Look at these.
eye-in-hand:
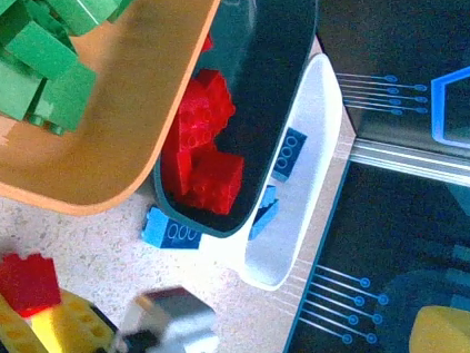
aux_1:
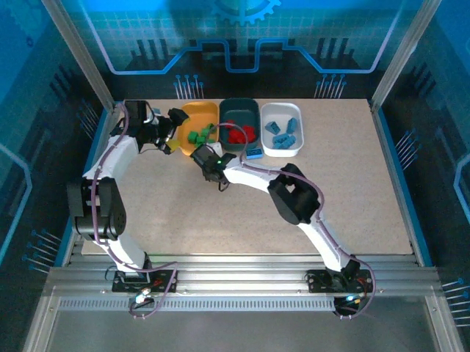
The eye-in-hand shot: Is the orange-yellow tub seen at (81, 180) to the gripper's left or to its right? left
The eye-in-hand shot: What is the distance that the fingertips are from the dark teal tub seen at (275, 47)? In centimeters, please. approximately 36.5 cm
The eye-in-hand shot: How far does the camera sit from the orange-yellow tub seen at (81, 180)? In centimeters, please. approximately 23.9 cm
